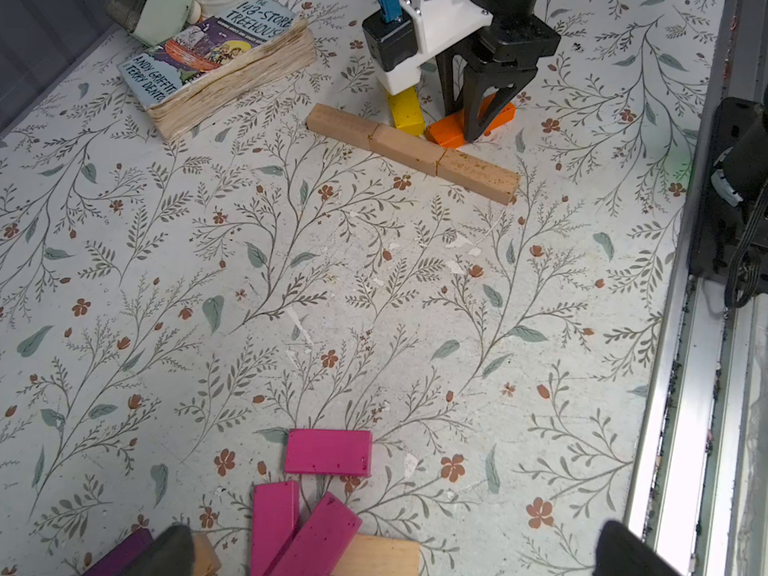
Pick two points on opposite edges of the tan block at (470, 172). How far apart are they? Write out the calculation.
Actual size ~ 7.5 cm
Endpoints: (439, 161), (515, 190)
Apparent size = sqrt((515 - 439)**2 + (190 - 161)**2) = 81 px
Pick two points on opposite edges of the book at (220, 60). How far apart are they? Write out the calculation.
Actual size ~ 19.2 cm
Endpoints: (141, 105), (300, 17)
Apparent size = sqrt((300 - 141)**2 + (105 - 17)**2) = 182 px
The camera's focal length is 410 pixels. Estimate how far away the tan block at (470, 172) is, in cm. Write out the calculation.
Depth = focal length * actual size / apparent size = 410 * 7.5 / 81 = 38.0 cm
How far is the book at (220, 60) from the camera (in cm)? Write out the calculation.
Depth = focal length * actual size / apparent size = 410 * 19.2 / 182 = 43.3 cm
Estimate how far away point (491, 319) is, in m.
0.332
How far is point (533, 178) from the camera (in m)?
0.387
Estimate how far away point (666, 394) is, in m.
0.301
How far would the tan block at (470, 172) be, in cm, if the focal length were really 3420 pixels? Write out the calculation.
Depth = focal length * actual size / apparent size = 3420 * 7.5 / 81 = 316.7 cm
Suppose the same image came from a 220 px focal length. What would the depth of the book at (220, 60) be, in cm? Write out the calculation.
Depth = focal length * actual size / apparent size = 220 * 19.2 / 182 = 23.2 cm
